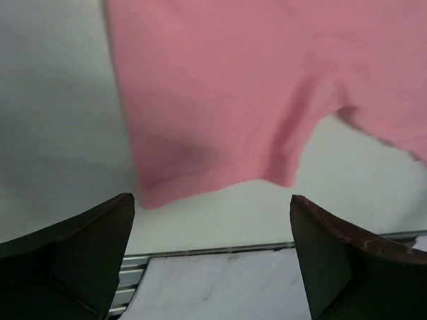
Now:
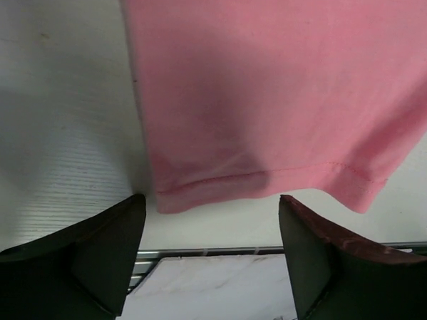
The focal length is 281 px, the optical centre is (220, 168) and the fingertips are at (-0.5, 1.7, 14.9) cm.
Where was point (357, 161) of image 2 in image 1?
[276, 151]
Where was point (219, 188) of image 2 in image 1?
[187, 182]
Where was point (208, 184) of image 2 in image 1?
[179, 179]
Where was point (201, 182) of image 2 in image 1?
[174, 178]
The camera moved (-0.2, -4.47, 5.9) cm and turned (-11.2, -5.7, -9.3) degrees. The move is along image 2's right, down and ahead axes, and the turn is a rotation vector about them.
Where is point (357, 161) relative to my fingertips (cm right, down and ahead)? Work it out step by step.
In image 1: (276, 151)
Lens distortion: small
Without the rotation = (276, 151) rotated by (11.2, 5.7, 9.3) degrees = (315, 106)
Disparity in y = 106 − 161 = -55 px
Pixels from centre = 106 − 168 = -62 px
Depth = (focal length × move down − pixels from centre × move ahead) / disparity = (281 × (-4.47) − (-62) × 5.9) / (-55) = (-1256.07 − (-365.8)) / (-55) = -890.27 / (-55) = 16.2 cm
Right of the camera = (x − centre x) × depth / focal length = (357 − 220) × 16.2 / 281 = 7.9 cm
Down from the camera = (y − centre y) × depth / focal length = (161 − 168) × 16.2 / 281 = -0.4 cm
Offset = (right, down, depth) − fingertips = (7.9, -0.4, 16.2) − (-0.5, 1.7, 14.9) = (8.4, -2.1, 1.3) cm
Is that point where the fingertips would close? no
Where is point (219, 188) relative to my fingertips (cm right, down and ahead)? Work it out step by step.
In image 1: (187, 182)
Lens distortion: small
Without the rotation = (187, 182) rotated by (11.2, 5.7, 9.3) degrees = (218, 124)
Disparity in y = 124 − 188 = -64 px
Pixels from centre = 124 − 168 = -44 px
Depth = (focal length × move down − pixels from centre × move ahead) / disparity = (281 × (-4.47) − (-44) × 5.9) / (-64) = (-1256.07 − (-259.6)) / (-64) = -996.47 / (-64) = 15.6 cm
Right of the camera = (x − centre x) × depth / focal length = (219 − 220) × 15.6 / 281 = -0.1 cm
Down from the camera = (y − centre y) × depth / focal length = (188 − 168) × 15.6 / 281 = 1.1 cm
Offset = (right, down, depth) − fingertips = (-0.1, 1.1, 15.6) − (-0.5, 1.7, 14.9) = (0.4, -0.6, 0.7) cm
Is that point where the fingertips would close? maybe
